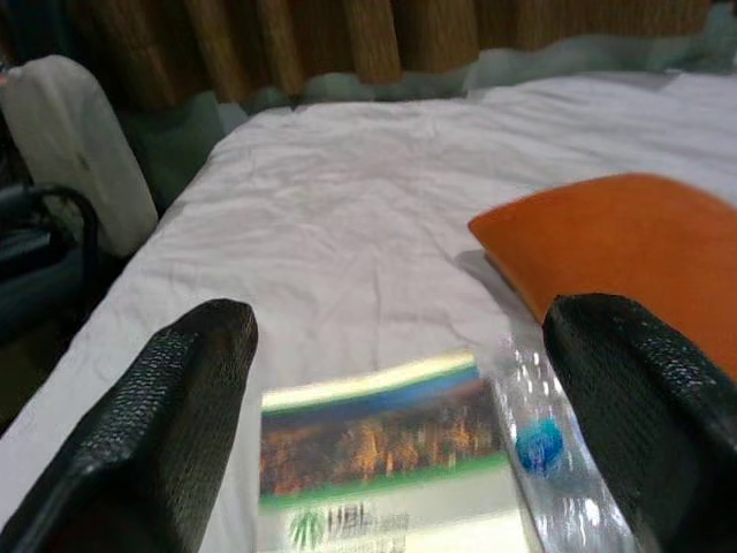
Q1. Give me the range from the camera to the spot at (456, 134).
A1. 0.835 m

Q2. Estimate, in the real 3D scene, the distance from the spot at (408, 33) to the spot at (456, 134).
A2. 0.227 m

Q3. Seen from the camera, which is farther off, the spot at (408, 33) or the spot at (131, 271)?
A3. the spot at (408, 33)

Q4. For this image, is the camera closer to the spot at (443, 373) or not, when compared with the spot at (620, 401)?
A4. no

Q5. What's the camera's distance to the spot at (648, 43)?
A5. 0.830 m

